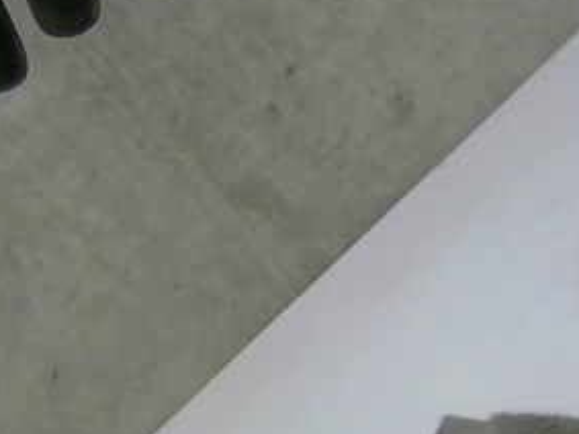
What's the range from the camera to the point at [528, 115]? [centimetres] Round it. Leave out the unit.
76
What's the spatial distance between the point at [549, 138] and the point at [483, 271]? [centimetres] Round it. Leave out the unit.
19
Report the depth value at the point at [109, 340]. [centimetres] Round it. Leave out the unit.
71
